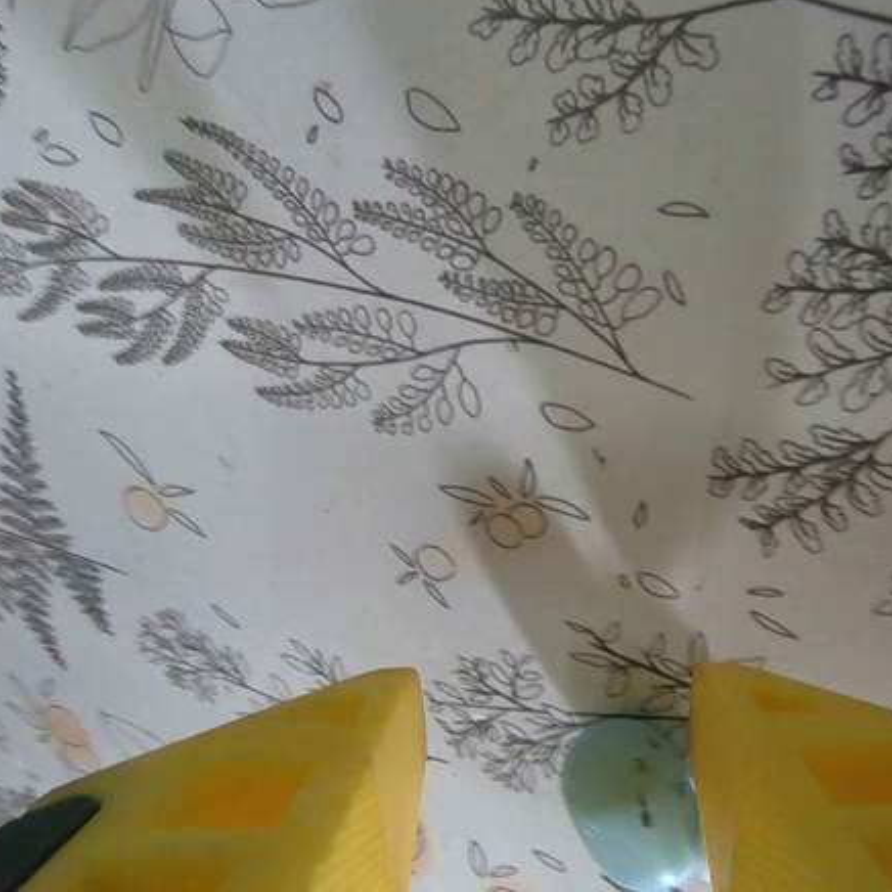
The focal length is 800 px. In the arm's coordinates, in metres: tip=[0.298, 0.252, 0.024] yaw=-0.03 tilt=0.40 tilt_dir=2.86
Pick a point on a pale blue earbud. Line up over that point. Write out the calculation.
Pale blue earbud: pixel (625, 811)
Going straight down, the gripper lands at: (592, 644)
Error right in the image ~ 0.008 m
Error up in the image ~ -0.018 m
Image right, in the arm's axes = (cos(yaw), sin(yaw)) = (cos(-0.03), sin(-0.03)) = (1.000, -0.030)
Image up, in the arm's axes = (-sin(yaw), cos(yaw)) = (0.030, 1.000)
Move = error right * image right + error up * image up = 0.008 * (1.000, -0.030) + (-0.018) * (0.030, 1.000) = (0.007, -0.018) m
New position = tip + move = (0.298, 0.252) + (0.007, -0.018) = (0.305, 0.234) m
Distance to move = sqrt(0.007**2 + (-0.018)**2) = 0.019 m
Lined up before the move (within 0.02 m)? 0.019 < 0.02, so yes
